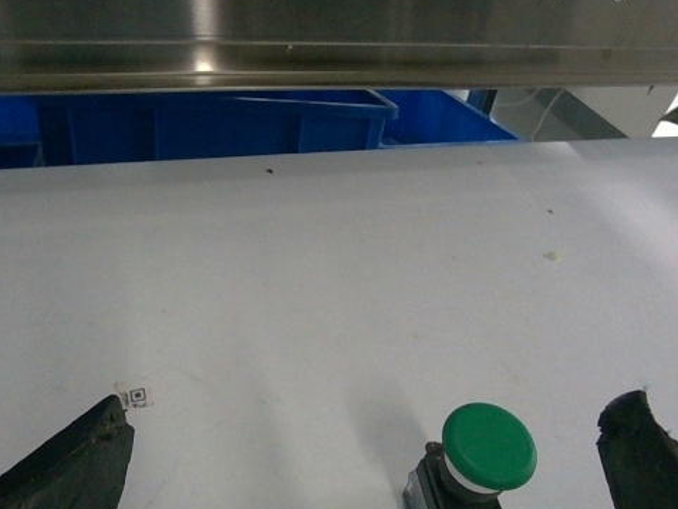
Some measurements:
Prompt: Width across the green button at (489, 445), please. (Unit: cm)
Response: 3.6

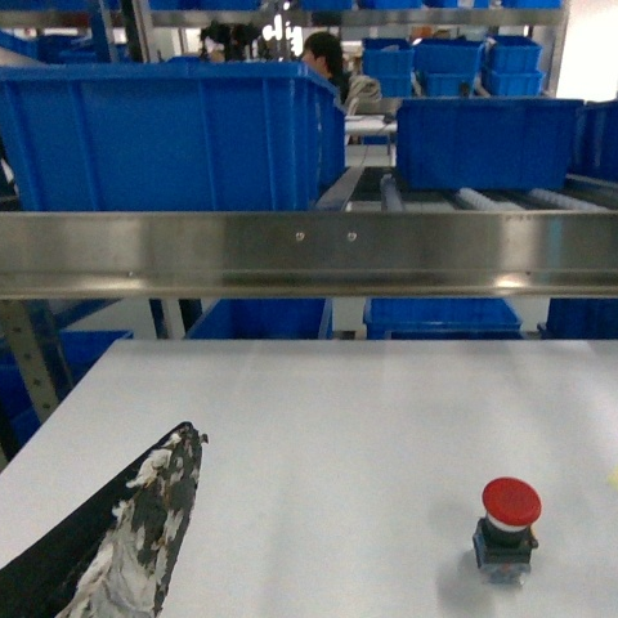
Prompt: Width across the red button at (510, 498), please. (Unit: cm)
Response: 3.7

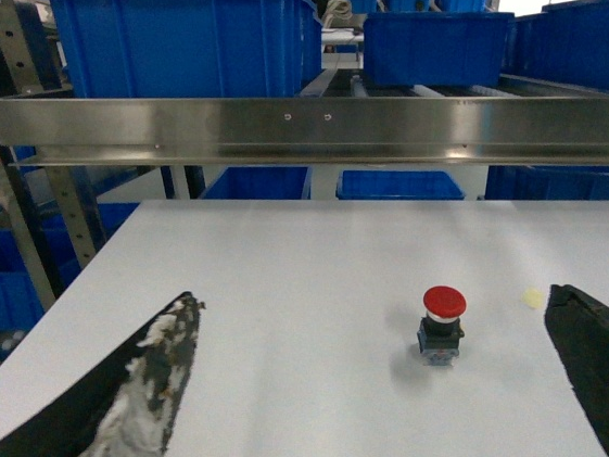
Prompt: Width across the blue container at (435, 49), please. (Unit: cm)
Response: 16.1

